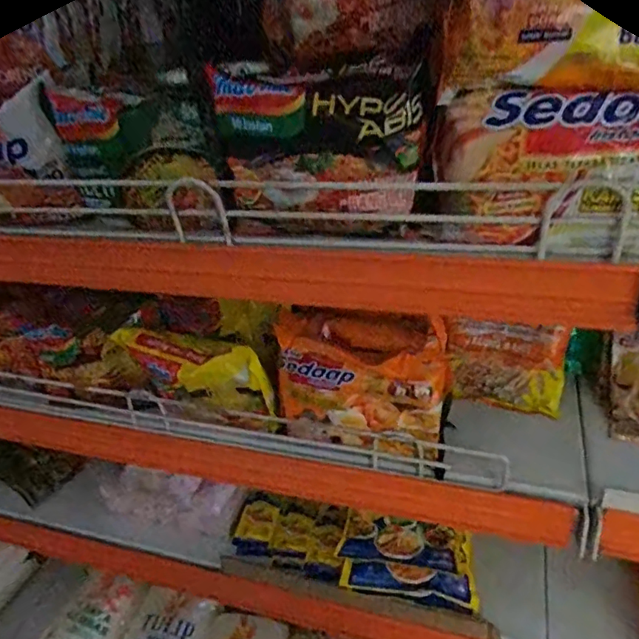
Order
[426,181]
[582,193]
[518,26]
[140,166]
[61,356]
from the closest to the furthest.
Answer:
[518,26] < [582,193] < [426,181] < [140,166] < [61,356]

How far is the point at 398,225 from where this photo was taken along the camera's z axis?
1.089ft

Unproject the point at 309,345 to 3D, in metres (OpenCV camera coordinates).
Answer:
(-0.008, 0.022, 0.443)

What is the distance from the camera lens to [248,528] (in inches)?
27.04

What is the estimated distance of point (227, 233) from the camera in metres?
0.361

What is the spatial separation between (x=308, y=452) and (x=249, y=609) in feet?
2.078

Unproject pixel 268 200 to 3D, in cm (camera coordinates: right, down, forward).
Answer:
(-3.2, -7.5, 33.5)

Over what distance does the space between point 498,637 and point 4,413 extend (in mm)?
582

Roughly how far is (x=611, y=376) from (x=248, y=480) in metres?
0.342

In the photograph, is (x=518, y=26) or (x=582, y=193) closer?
(x=518, y=26)

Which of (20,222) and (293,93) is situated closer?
(293,93)

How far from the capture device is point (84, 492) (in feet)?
2.623

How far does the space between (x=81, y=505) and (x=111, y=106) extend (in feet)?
2.183

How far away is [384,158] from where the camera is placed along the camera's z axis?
30.3 cm

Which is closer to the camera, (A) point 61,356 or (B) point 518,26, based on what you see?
(B) point 518,26

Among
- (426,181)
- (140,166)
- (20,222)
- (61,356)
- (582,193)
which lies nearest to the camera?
(582,193)

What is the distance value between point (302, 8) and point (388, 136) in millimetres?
117

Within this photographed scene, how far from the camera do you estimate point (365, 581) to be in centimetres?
57.4

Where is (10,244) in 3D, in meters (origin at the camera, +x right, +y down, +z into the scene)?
(-0.253, -0.061, 0.439)

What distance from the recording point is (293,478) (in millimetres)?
487

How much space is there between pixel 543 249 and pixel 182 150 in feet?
0.756

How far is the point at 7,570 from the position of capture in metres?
1.055

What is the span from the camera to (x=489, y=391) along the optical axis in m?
0.485
